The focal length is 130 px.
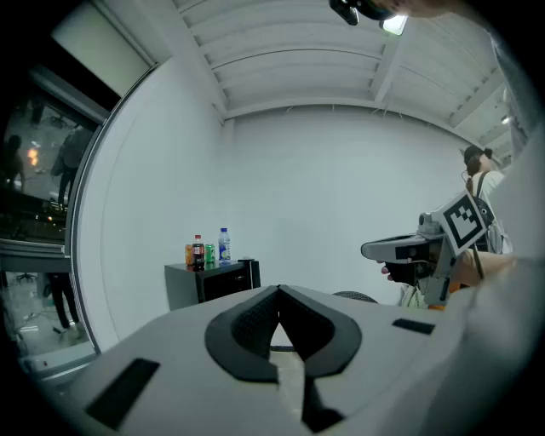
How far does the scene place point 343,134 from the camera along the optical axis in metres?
1.196

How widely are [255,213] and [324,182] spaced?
2.379 ft

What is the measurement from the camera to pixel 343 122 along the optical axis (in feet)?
3.987

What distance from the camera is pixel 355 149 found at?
1.153 m

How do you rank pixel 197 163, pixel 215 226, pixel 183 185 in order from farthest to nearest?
1. pixel 215 226
2. pixel 197 163
3. pixel 183 185

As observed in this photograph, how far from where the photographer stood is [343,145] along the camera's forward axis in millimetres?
1180

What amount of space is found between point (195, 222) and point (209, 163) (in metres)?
0.627

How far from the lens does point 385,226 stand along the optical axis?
1.009 meters

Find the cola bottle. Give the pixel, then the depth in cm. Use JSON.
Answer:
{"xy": [197, 252], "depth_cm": 55.4}

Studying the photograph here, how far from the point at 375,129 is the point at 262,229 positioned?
178.5 centimetres

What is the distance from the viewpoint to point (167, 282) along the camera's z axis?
1.846 ft

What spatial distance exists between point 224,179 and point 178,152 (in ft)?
1.776

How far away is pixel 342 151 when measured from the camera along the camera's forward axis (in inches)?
46.24

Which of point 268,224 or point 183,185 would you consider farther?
point 268,224

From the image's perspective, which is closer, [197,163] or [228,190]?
[197,163]

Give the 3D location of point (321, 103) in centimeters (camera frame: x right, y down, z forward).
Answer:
(55.9, -141.4, 120.0)

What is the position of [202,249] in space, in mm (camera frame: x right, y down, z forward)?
(-360, 151, 573)

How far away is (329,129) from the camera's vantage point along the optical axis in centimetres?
122.8
